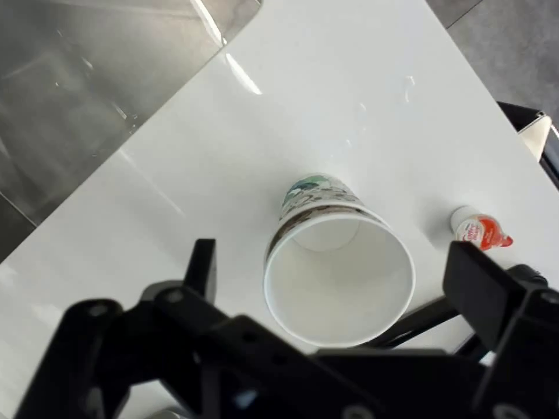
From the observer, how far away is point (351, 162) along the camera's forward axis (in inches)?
14.57

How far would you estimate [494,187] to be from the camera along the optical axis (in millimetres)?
377

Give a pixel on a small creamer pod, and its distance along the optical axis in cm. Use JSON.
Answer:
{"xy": [472, 228], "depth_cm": 35.8}

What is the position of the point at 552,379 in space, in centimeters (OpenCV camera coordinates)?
(5.0, 3.1, 8.2)

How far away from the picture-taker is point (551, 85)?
1.213 m

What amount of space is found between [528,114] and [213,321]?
1.386 ft

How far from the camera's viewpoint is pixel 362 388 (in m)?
0.082

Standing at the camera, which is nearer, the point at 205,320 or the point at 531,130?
the point at 205,320

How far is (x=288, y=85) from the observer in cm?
34.9

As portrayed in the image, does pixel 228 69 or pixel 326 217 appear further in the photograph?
pixel 228 69

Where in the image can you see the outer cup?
(319, 191)

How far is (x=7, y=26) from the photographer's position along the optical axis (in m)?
0.496

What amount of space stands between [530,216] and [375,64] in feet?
0.622

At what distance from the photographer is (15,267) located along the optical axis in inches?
15.94

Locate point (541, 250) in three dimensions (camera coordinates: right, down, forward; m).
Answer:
(0.231, 0.036, 0.396)

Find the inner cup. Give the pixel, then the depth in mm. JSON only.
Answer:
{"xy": [338, 286], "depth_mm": 320}

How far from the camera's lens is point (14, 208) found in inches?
22.15

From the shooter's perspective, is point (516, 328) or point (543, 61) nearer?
point (516, 328)

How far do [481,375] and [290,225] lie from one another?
17.7 cm
